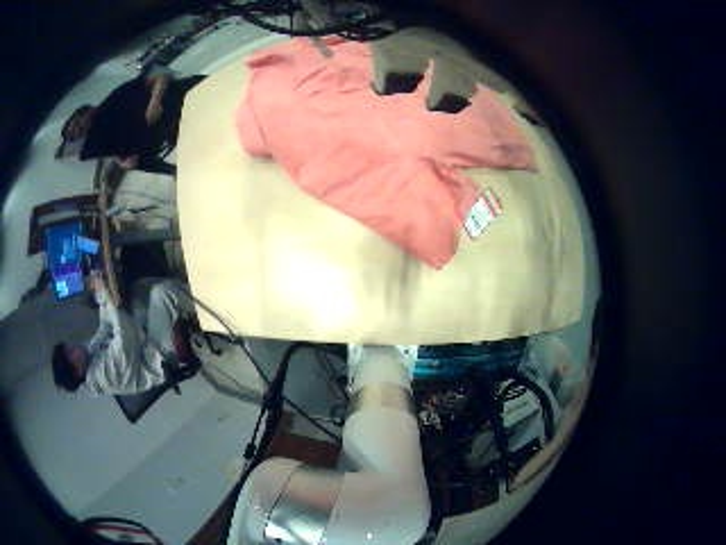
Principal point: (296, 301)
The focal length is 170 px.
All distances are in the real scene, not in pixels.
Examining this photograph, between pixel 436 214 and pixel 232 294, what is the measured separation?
0.373 meters

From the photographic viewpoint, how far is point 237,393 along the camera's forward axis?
66.52 inches

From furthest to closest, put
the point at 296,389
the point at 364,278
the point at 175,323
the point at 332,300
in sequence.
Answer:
the point at 175,323 → the point at 296,389 → the point at 332,300 → the point at 364,278

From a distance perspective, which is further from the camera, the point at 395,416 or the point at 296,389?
the point at 296,389

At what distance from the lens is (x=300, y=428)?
1261mm

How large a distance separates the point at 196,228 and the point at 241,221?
135 mm

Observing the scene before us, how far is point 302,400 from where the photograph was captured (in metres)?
0.597

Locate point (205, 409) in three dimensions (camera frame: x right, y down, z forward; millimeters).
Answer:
(-961, 1135, 1463)

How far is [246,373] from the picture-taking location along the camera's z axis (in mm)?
1542

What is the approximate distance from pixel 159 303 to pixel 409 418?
1.143m

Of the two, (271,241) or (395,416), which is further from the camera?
(271,241)

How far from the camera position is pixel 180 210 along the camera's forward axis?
0.335m

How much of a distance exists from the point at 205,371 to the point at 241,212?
81.48 inches

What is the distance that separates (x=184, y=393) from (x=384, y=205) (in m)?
2.303

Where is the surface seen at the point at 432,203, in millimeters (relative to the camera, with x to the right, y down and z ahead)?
(170, -124, 156)

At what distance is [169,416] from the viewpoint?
1263 mm

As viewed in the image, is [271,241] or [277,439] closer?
[271,241]

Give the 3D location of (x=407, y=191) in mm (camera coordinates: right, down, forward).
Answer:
(141, -141, 168)

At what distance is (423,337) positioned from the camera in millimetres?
231

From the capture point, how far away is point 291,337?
32.0cm

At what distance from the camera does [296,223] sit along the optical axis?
252mm

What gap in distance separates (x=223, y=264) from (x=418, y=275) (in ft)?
1.145

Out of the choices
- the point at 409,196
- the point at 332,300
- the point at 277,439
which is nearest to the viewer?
the point at 409,196
